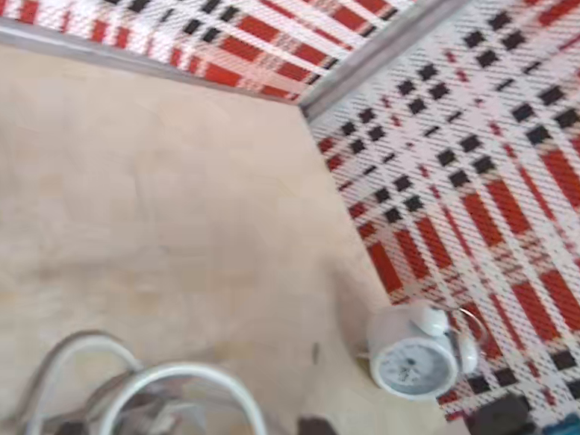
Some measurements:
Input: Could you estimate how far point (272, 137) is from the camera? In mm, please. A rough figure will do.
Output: 667 mm
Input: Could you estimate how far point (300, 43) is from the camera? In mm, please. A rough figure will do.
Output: 688 mm
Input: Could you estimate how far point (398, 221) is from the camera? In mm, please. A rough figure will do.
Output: 783 mm
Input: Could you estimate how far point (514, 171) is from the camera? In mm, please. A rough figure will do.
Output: 700 mm
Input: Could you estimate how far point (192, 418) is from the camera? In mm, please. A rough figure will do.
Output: 382 mm
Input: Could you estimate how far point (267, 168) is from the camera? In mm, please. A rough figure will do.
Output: 622 mm
